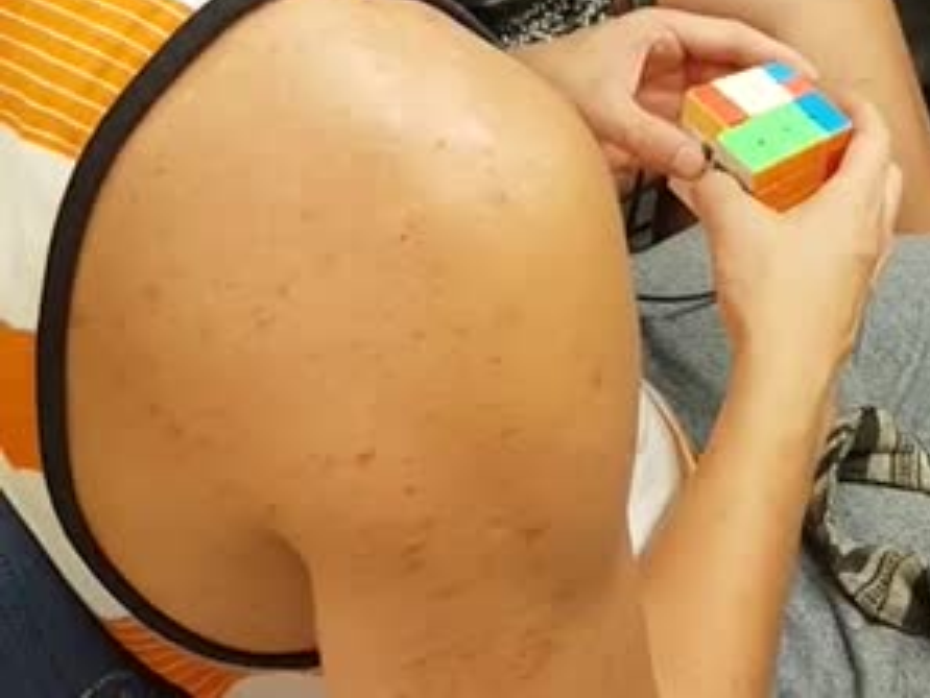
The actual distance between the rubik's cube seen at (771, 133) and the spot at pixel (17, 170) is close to 459 mm.
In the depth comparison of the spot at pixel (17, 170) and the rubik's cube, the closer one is the spot at pixel (17, 170).
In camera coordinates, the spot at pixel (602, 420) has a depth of 1124 mm.
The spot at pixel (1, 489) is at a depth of 1170 mm.
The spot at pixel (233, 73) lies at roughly 1073 mm from the camera.
